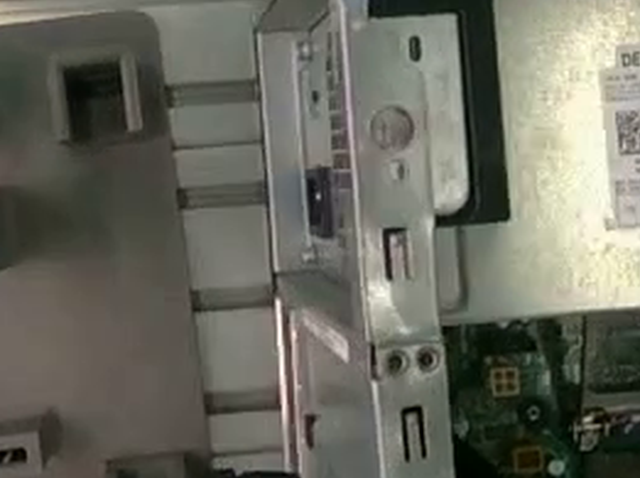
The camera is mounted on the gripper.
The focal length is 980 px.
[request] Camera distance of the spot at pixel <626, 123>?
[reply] The depth is 232 mm.
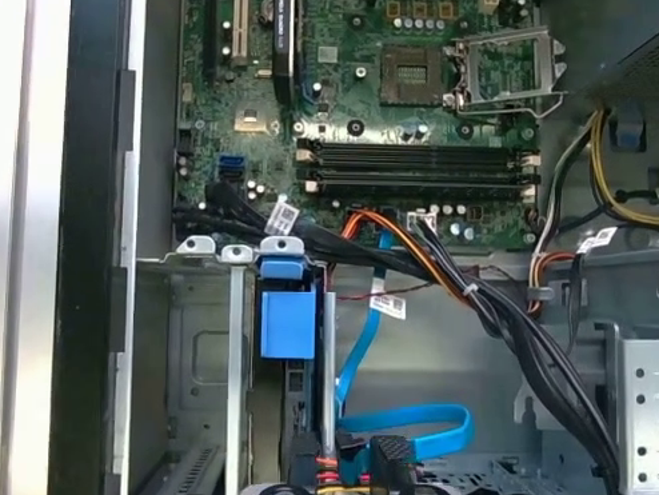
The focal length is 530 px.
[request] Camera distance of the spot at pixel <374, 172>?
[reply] The depth is 355 mm.
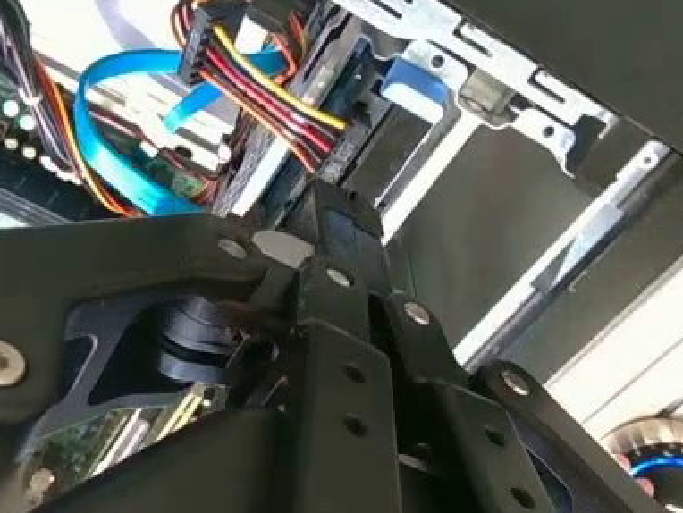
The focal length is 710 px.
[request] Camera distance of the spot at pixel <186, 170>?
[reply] The depth is 334 mm.
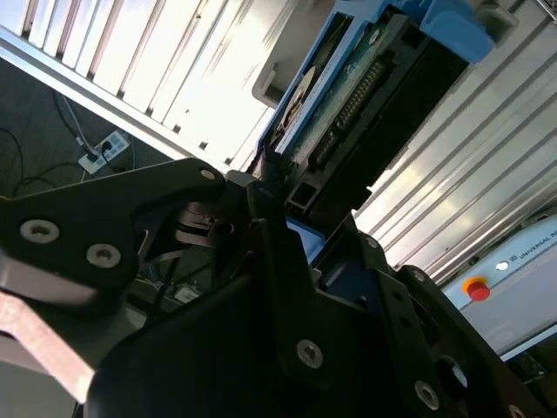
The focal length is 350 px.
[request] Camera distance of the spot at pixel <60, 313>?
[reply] The depth is 67 mm.
